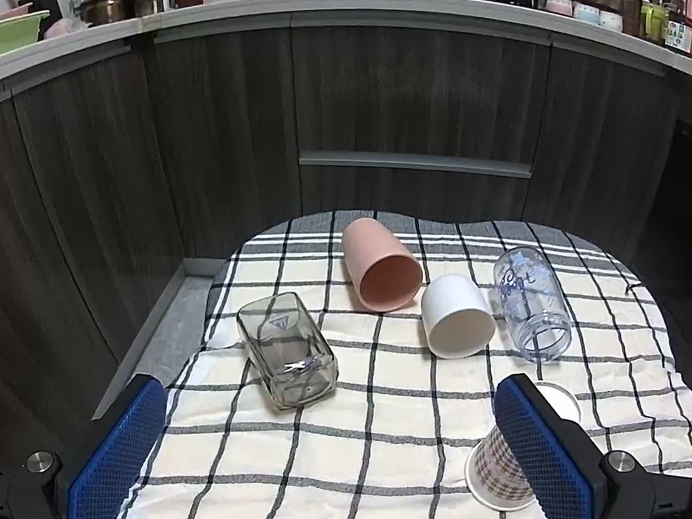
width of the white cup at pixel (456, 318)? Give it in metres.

0.066 m

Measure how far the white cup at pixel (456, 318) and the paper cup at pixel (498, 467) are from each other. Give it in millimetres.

145 mm

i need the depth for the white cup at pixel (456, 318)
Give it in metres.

0.351 m

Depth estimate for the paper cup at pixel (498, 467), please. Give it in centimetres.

24.3 cm

